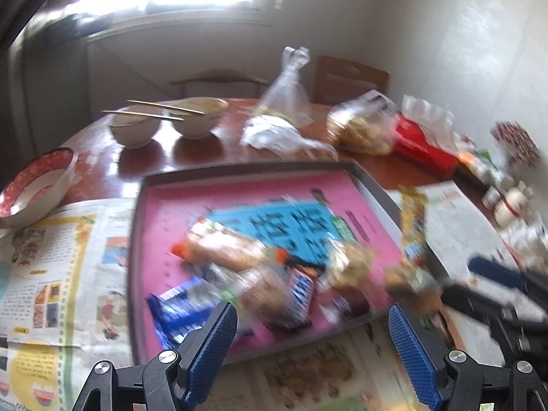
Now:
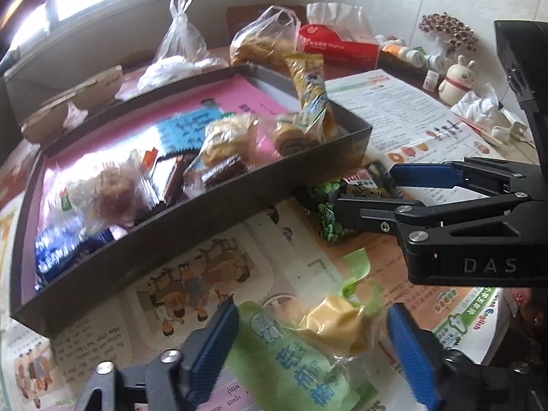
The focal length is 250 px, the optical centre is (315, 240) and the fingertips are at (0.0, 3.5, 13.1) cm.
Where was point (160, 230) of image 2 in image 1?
[307, 343]
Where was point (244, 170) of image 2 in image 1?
[369, 308]
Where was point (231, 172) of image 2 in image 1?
[361, 309]
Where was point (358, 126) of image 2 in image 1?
[439, 272]
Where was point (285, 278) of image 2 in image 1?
[372, 382]
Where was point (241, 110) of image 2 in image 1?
[347, 217]
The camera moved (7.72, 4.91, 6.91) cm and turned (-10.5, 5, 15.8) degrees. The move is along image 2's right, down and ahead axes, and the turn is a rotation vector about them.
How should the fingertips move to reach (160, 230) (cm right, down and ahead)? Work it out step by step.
In image 1: (307, 343)
Lens distortion: too large to triangulate
Depth by eye ≈ 11.5 cm
Right of the camera ≈ -8.3 cm
Down from the camera ≈ -0.5 cm
From the fingertips = (right, down, depth) - fingertips = (-8.3, -0.5, 11.5) - (0.0, 3.5, 13.1) = (-8.3, -4.0, -1.6) cm
Between the fingers? no
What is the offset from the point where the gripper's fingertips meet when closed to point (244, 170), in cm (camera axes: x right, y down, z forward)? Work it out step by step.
In image 1: (369, 308)
Lens distortion: small
With the camera's turn undone = (369, 308) rotated by (10.5, -5, -15.8) degrees = (355, 247)
Parallax in x = 355 - 244 = 111 px
Pixels from centre = 355 - 315 = 40 px
Depth = (focal length · move right - pixels from centre · move ahead) / parallax = (250 · 7.72 - 40 · 6.91) / 111 = (1930 - 276.4) / 111 = 1653.6 / 111 = 14.9 cm
Right of the camera ≈ -4.5 cm
Down from the camera ≈ -4.4 cm
From the fingertips = (right, down, depth) - fingertips = (-4.5, -4.4, 14.9) - (0.0, 3.5, 13.1) = (-4.5, -7.9, 1.8) cm
Between the fingers? no
